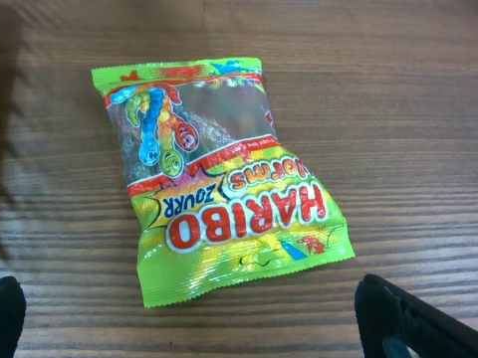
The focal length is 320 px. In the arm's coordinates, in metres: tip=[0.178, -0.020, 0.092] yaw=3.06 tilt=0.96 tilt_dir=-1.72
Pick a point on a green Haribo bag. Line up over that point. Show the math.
Green Haribo bag: at (211, 179)
Where the gripper would land: (171, 323)
Error right in the image ≈ 0.020 m
Error up in the image ≈ 0.081 m
Image right, in the arm's axes = (cos(yaw), sin(yaw)) = (cos(3.06), sin(3.06)) = (-0.997, 0.082)
Image up, in the arm's axes = (-sin(yaw), cos(yaw)) = (-0.082, -0.997)
Move = error right × image right + error up × image up = 0.020 × (-0.997, 0.082) + 0.081 × (-0.082, -0.997) = (-0.027, -0.079) m
Goal = tip + move = (0.178, -0.020) + (-0.027, -0.079) = (0.151, -0.099) m
Length of the move = √((-0.027)² + (-0.079)²) = 0.083 m
Lined up before the move (within 0.02 m)? 0.083 ≥ 0.02, so no
